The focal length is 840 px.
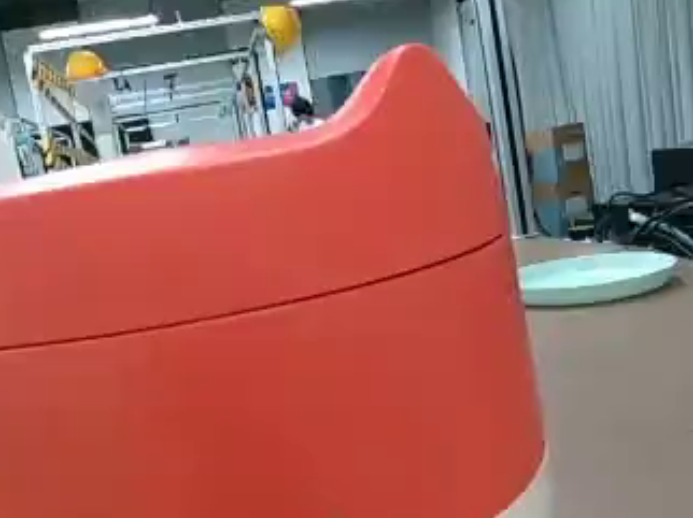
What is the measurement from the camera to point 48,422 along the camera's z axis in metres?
0.160

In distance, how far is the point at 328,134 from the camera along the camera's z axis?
0.167m

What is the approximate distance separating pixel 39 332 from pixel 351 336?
61mm

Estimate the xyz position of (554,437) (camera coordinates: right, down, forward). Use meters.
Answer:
(0.119, 0.103, 0.478)

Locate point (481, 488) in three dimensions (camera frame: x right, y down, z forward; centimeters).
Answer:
(3.0, 5.2, 18.7)

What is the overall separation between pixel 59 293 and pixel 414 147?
0.078m

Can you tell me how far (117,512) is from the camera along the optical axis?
16.1 centimetres

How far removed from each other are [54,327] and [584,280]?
792 millimetres

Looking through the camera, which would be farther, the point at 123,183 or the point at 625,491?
the point at 625,491

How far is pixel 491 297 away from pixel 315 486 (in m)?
0.062

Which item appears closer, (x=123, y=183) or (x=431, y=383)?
(x=123, y=183)

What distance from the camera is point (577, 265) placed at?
945 millimetres

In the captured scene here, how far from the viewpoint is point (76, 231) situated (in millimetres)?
155

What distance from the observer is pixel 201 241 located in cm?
15.6

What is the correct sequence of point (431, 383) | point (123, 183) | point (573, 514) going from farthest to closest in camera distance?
point (573, 514)
point (431, 383)
point (123, 183)

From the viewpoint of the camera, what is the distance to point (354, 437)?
0.168 m

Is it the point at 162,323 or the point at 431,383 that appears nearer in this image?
the point at 162,323

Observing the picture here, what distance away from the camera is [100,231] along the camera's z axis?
0.509 ft

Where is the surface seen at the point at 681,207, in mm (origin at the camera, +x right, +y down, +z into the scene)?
(421, -64, 1066)

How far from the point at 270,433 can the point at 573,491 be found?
28.0cm

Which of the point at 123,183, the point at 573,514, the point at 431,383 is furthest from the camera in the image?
the point at 573,514

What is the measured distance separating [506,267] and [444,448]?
51mm

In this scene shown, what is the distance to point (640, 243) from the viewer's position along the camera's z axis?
1111 mm
